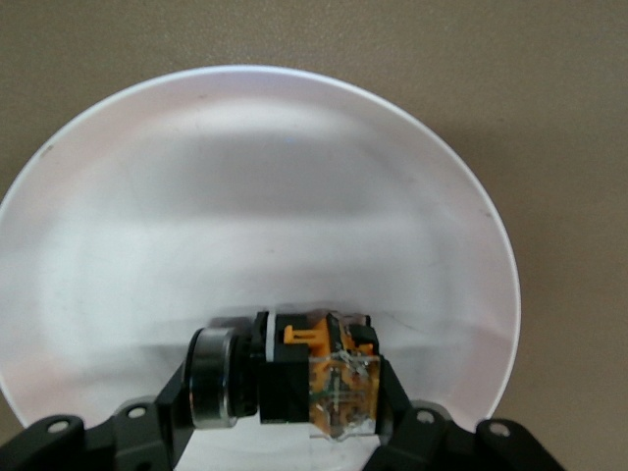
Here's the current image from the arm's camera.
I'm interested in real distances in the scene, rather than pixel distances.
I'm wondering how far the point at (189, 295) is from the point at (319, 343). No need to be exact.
5 cm.
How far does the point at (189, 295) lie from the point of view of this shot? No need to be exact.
14 cm.
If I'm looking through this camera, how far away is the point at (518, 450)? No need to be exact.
10 cm.
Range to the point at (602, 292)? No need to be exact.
15 cm.
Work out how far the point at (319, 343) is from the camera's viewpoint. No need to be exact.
13 cm.
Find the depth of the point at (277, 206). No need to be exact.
13 cm.
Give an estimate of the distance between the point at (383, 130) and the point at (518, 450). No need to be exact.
10 cm.
